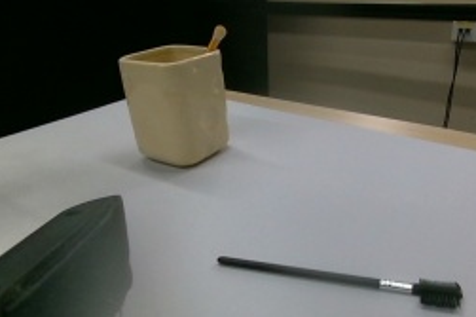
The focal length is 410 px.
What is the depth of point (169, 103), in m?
0.40
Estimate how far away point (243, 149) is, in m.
0.47
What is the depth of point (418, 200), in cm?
35.7
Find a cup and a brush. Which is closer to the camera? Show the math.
Cup: at (173, 82), depth ~ 38.7 cm
Brush: at (440, 293), depth ~ 25.2 cm
Compare the depths: 25.2 < 38.7
Closer to the camera: brush
